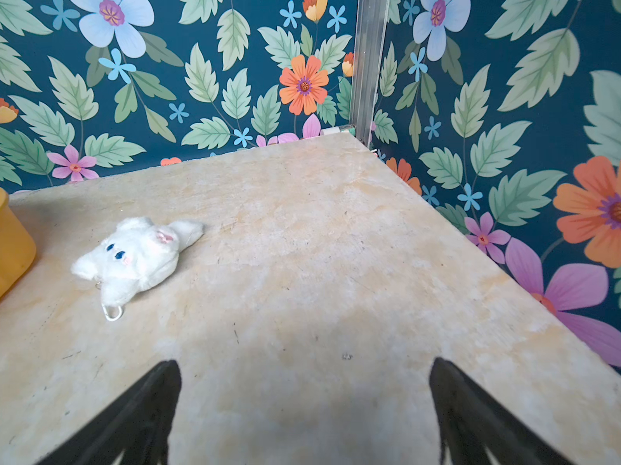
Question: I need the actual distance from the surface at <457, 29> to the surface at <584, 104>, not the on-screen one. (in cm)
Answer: 14.8 cm or so.

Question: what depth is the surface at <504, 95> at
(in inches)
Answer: Close to 10.6 in.

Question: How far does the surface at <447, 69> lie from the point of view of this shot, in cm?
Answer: Maybe 31.7 cm.

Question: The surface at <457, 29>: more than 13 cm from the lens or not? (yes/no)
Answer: Yes.

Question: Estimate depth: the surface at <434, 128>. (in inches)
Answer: It's 13.9 in away.

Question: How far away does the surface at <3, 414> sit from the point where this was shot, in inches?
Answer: About 6.3 in.

